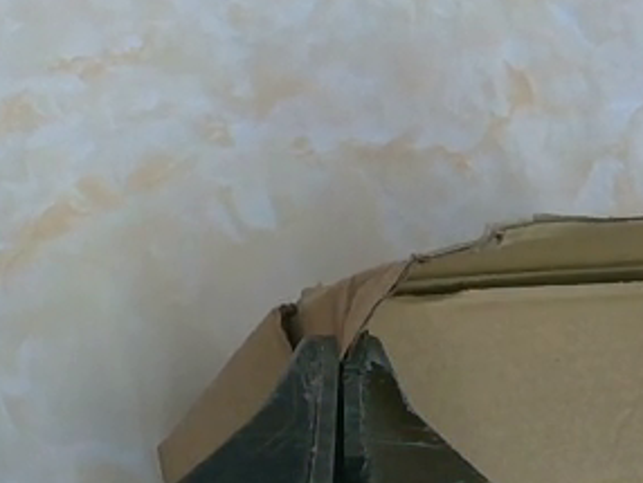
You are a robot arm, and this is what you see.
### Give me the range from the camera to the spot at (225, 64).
about 29.4 centimetres

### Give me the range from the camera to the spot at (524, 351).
about 18.2 centimetres

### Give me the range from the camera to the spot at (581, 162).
about 35.2 centimetres

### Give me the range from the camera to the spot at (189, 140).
about 27.7 centimetres

